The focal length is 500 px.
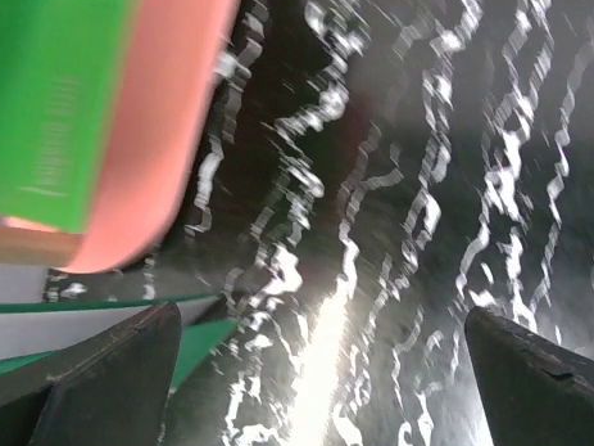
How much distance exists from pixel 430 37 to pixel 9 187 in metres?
0.325

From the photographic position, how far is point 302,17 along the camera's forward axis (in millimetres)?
447

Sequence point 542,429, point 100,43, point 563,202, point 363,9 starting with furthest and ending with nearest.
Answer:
point 363,9 > point 563,202 > point 100,43 > point 542,429

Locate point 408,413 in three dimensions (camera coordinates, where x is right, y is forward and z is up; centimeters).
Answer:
(8.9, 38.2, -15.1)

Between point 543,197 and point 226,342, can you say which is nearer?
point 543,197

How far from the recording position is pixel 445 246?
390 millimetres

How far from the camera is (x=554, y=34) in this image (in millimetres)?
385

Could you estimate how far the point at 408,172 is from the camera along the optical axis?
1.328ft

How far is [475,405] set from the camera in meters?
0.369

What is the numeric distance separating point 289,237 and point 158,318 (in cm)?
29.3

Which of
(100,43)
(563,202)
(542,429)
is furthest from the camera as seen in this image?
(563,202)

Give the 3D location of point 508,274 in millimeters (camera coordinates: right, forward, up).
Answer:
(163, 373, -39)

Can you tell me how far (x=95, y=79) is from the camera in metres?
0.246

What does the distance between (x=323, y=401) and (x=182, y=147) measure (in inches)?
9.61

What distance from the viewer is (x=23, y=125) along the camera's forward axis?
0.838ft

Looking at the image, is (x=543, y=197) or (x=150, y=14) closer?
(x=543, y=197)

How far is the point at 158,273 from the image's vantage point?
18.01 inches

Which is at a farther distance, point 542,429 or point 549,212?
point 549,212

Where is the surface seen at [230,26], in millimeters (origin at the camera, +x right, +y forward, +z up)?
(-59, 464, 175)

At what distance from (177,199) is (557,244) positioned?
316 millimetres

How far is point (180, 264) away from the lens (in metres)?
0.452

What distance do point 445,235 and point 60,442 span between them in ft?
1.129

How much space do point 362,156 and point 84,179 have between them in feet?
0.776
